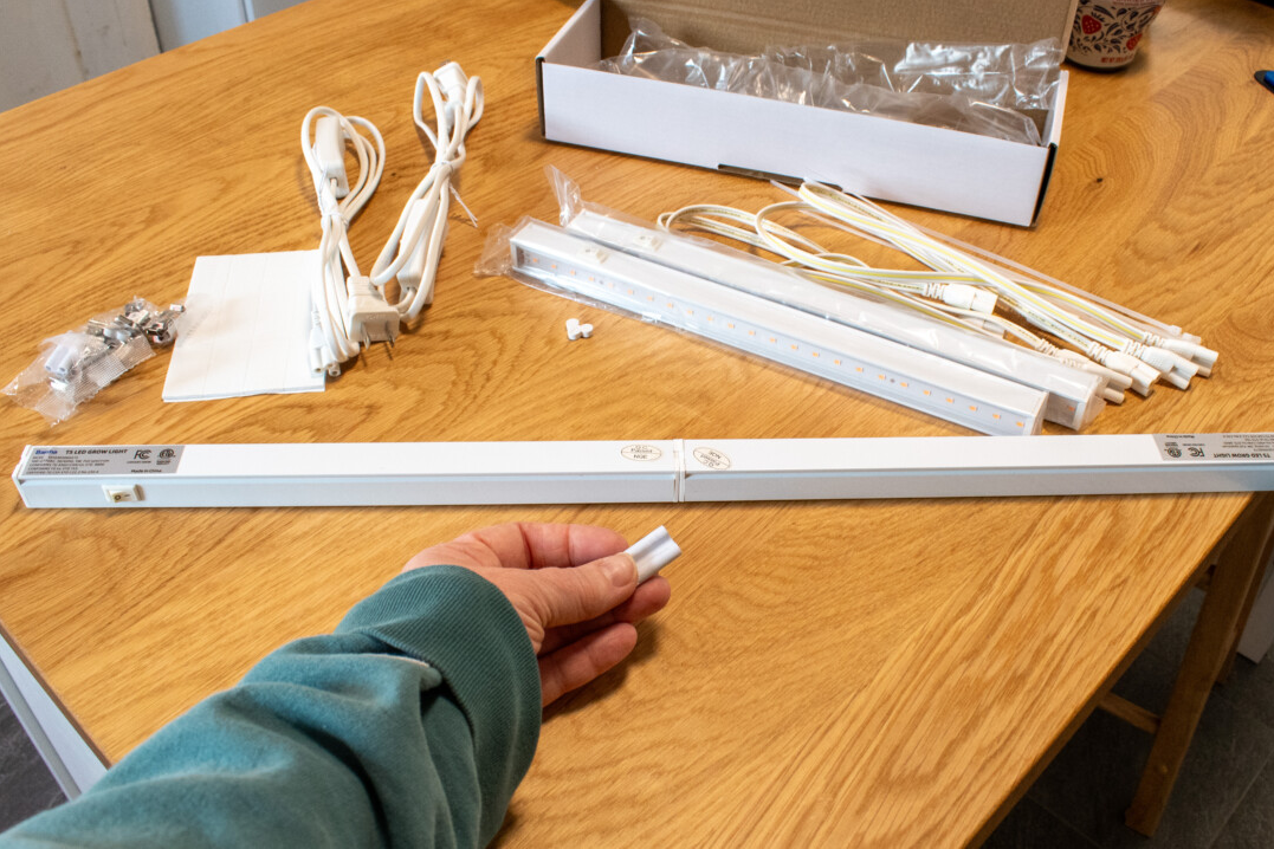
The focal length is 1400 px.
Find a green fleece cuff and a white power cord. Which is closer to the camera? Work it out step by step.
Green fleece cuff: pixel (467, 665), depth: about 54.4 cm
White power cord: pixel (412, 235), depth: about 77.7 cm
Depths: 54.4 < 77.7
Closer: green fleece cuff
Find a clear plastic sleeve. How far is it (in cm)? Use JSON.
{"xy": [782, 292], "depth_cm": 75.0}
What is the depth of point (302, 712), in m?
0.502
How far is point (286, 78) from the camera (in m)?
0.937
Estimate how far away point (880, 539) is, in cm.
65.3
